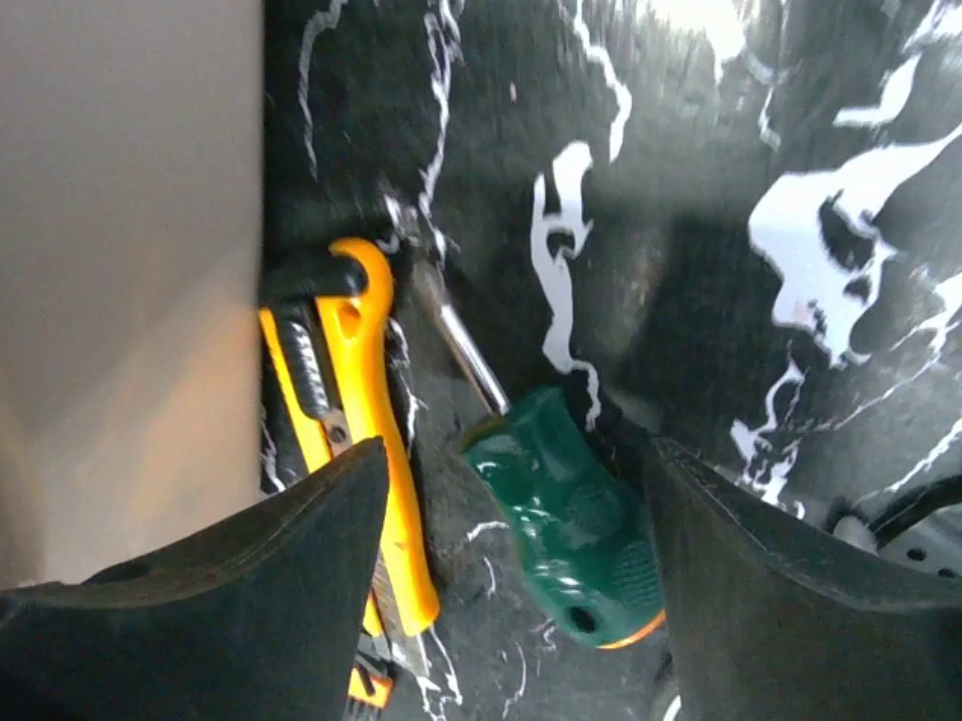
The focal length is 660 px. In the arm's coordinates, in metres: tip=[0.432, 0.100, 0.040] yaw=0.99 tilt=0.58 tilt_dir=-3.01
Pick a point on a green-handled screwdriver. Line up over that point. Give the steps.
Green-handled screwdriver: pixel (571, 509)
Spot straight below the gripper: (487, 441)
Offset right in the picture: about 0.021 m
Offset up in the picture: about -0.012 m
Picture right, in the arm's axes = (cos(yaw), sin(yaw)) = (cos(0.99), sin(0.99)) = (0.549, 0.836)
Picture up, in the arm's axes = (-sin(yaw), cos(yaw)) = (-0.836, 0.549)
Move = offset right * picture right + offset up * picture up = 0.021 * (0.549, 0.836) + (-0.012) * (-0.836, 0.549) = (0.022, 0.011) m
Goal = tip + move = (0.432, 0.100) + (0.022, 0.011) = (0.454, 0.111) m
Length of the move = sqrt(0.022^2 + 0.011^2) = 0.025 m
Lined up to begin with (within 0.02 m)? 0.025 >= 0.02, so no
